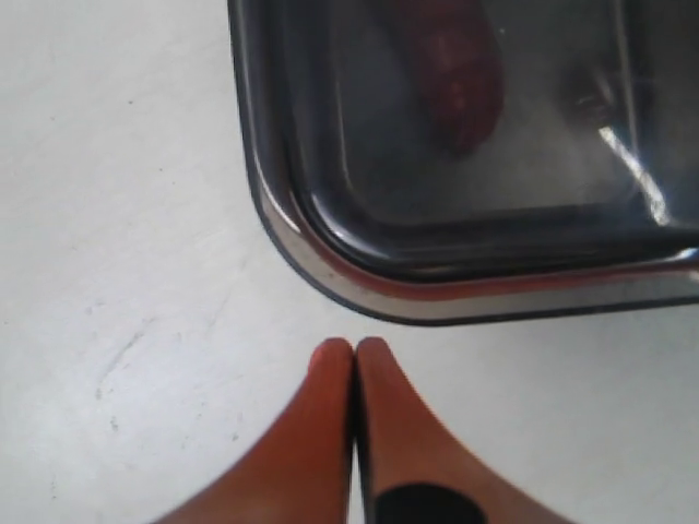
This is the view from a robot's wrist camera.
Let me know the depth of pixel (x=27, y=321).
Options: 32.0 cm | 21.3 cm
21.3 cm
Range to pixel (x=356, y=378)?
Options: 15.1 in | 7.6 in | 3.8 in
3.8 in
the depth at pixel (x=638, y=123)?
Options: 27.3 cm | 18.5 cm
18.5 cm
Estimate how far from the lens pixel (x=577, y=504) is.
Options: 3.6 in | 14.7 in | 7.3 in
7.3 in
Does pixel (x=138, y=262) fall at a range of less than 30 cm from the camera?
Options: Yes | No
Yes
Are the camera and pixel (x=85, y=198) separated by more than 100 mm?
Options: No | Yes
Yes
